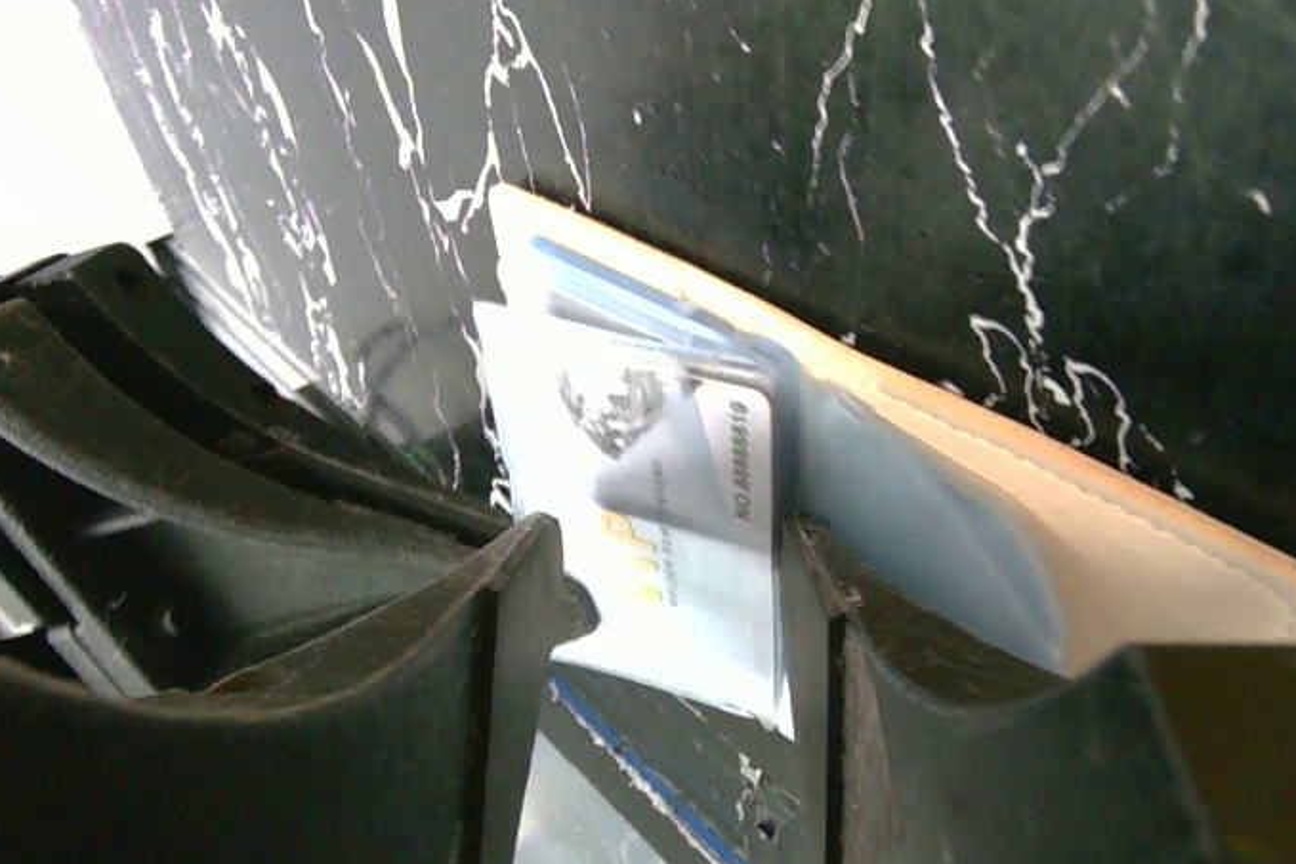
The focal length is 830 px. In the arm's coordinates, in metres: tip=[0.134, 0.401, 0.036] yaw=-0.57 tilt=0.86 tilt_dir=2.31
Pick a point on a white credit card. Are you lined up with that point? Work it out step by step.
White credit card: at (663, 519)
Where the gripper would land if lowered straight down: (683, 518)
Gap right in the image ≈ -0.004 m
Gap up in the image ≈ -0.003 m
Image right, in the arm's axes = (cos(yaw), sin(yaw)) = (cos(-0.57), sin(-0.57)) = (0.842, -0.540)
Image up, in the arm's axes = (-sin(yaw), cos(yaw)) = (0.540, 0.842)
Move = gap right · image right + gap up · image up = -0.004 · (0.842, -0.540) + (-0.003) · (0.540, 0.842) = (-0.005, 0.000) m
New position = tip + move = (0.134, 0.401) + (-0.005, 0.000) = (0.129, 0.401) m
Length of the move = √((-0.005)² + 0.000²) = 0.005 m
Lined up (within 0.02 m)? 0.005 < 0.02, so yes
